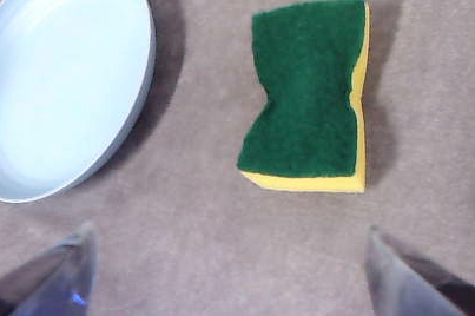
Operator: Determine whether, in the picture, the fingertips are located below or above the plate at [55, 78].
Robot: below
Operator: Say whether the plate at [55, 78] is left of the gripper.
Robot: yes
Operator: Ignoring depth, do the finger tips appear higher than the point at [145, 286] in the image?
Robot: yes
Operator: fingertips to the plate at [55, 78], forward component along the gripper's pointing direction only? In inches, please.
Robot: roughly 11.7 inches
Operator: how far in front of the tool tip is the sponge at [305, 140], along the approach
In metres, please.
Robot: roughly 0.142 metres
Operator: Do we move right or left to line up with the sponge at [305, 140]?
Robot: right
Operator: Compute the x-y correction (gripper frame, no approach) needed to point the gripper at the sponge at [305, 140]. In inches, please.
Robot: right: 1.5 inches and down: 1.1 inches
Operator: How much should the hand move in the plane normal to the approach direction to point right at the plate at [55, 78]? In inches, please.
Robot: left: 5.5 inches and down: 1.4 inches
